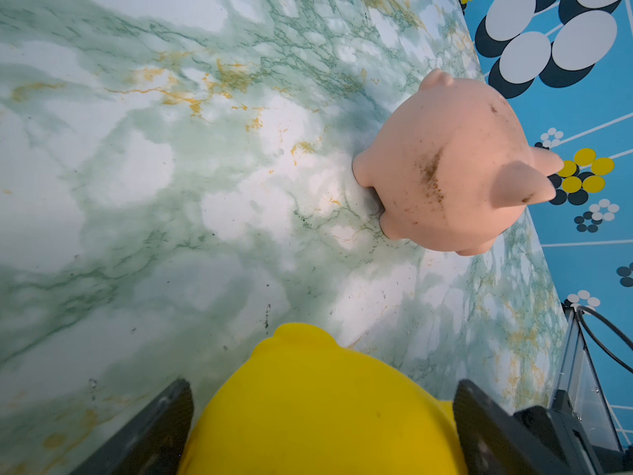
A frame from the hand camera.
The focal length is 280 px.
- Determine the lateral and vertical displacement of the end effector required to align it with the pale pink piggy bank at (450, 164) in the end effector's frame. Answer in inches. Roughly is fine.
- To line the gripper up with the pale pink piggy bank at (450, 164) in its own frame, it should move 3 inches right and 2 inches up.
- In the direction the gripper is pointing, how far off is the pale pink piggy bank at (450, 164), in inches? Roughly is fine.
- The pale pink piggy bank at (450, 164): 4 inches.
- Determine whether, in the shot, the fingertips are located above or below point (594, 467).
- The fingertips appear above point (594, 467) in the shot.
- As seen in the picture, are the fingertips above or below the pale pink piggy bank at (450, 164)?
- The fingertips appear below the pale pink piggy bank at (450, 164) in the picture.
